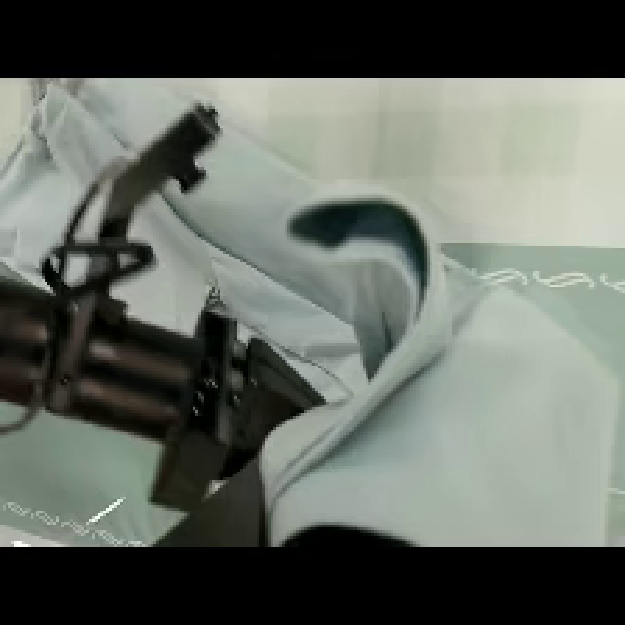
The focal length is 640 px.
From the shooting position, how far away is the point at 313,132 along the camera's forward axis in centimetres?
42.8

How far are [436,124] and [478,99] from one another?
0.027 metres

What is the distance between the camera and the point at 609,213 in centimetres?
35.7

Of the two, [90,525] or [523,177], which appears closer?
[523,177]

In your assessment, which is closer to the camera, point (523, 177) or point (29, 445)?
point (523, 177)

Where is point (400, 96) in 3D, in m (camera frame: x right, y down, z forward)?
(0.081, -0.157, 0.401)

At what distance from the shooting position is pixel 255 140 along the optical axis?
0.447 meters

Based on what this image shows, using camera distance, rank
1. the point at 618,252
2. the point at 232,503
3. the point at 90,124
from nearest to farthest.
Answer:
the point at 232,503
the point at 618,252
the point at 90,124

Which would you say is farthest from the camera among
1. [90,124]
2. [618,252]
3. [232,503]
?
[90,124]

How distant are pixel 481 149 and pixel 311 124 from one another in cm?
11.3

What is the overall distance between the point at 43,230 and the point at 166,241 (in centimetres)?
12.7

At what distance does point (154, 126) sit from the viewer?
18.87 inches

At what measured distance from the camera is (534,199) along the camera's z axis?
0.373 m

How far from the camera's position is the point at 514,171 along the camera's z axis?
0.377m

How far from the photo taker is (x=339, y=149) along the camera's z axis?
0.422 m

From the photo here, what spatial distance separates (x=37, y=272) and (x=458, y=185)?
0.344 m

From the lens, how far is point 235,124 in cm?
45.3

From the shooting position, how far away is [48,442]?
1.832ft

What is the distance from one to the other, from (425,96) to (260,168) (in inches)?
4.55

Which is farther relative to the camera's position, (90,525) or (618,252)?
(90,525)

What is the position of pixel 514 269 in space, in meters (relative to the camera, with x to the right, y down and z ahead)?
(0.145, -0.047, 0.382)

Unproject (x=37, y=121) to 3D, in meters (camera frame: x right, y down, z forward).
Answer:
(-0.192, -0.185, 0.526)

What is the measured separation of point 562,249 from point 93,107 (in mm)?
360
